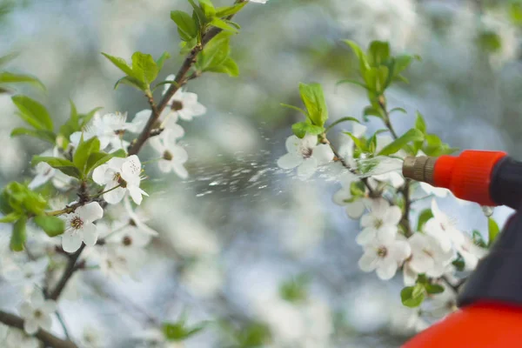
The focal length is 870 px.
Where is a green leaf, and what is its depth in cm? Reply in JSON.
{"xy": [58, 165], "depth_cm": 36.5}
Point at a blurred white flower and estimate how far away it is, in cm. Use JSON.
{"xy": [103, 130], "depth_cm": 41.5}
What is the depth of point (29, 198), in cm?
36.5
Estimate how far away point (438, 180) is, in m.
0.351
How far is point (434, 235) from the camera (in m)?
0.437
